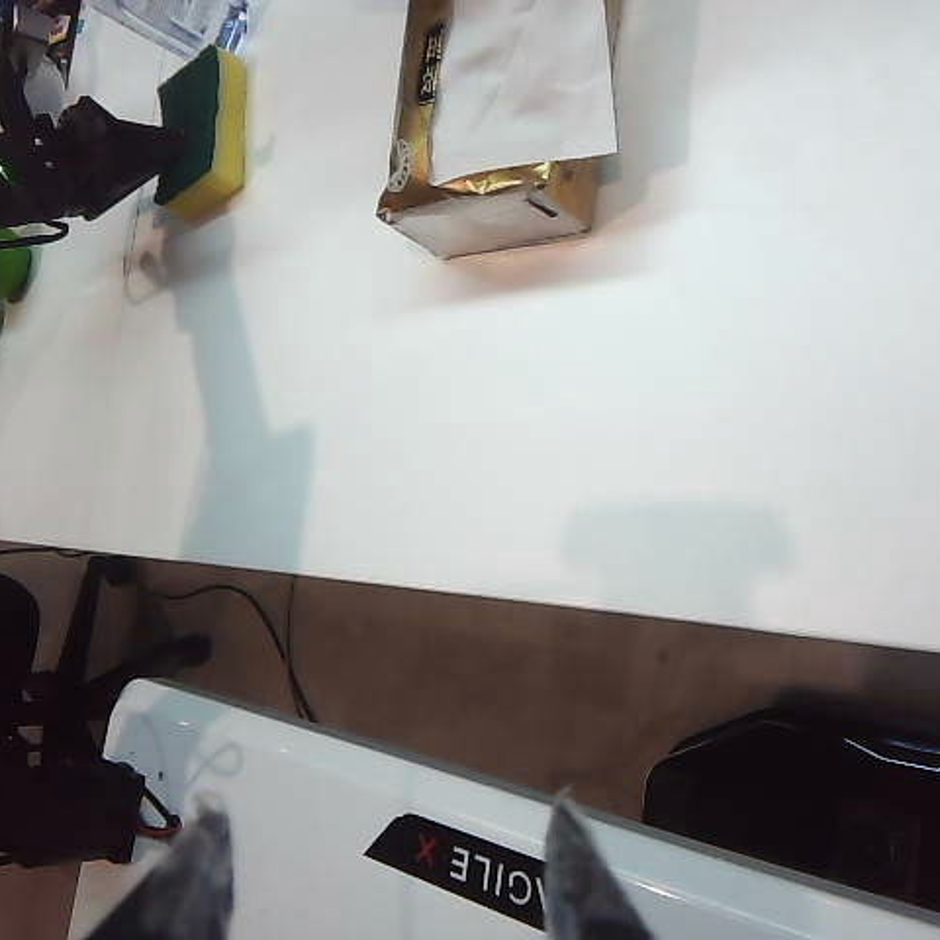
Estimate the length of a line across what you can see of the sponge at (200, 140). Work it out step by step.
Actual span ≈ 11.7 cm
Edges: (198, 218), (204, 50)
Apparent span = √((204 - 198)² + (218 - 50)²) = 168 px
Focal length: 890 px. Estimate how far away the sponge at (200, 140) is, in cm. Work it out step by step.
Distance from the camera = focal length × actual span / apparent span = 890 × 11.7 / 168 = 62.0 cm
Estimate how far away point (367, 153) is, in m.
0.55
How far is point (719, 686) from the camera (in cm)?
117.2
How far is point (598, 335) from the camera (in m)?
0.41
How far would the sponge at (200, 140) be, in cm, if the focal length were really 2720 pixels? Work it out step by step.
Distance from the camera = focal length × actual span / apparent span = 2720 × 11.7 / 168 = 189.4 cm
